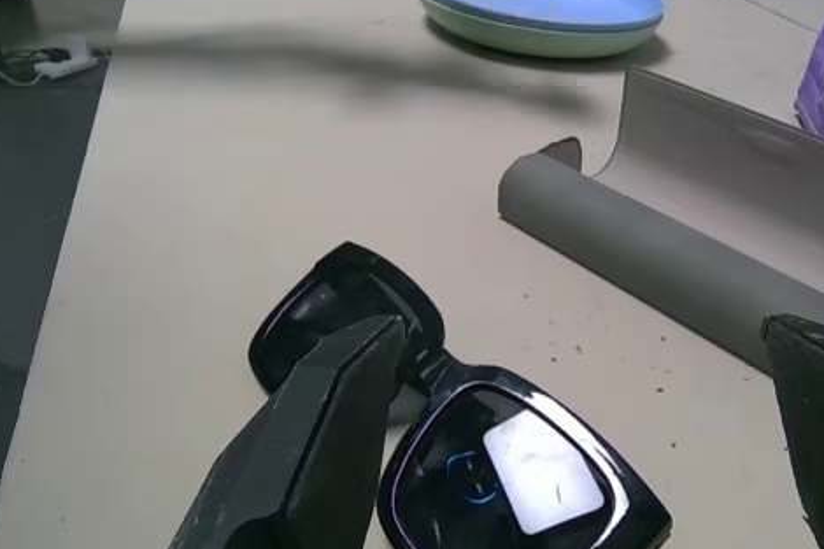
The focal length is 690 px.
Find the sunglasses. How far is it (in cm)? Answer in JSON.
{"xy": [470, 442], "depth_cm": 17.0}
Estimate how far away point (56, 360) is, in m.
0.190
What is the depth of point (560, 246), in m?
0.276
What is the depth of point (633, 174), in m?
0.336
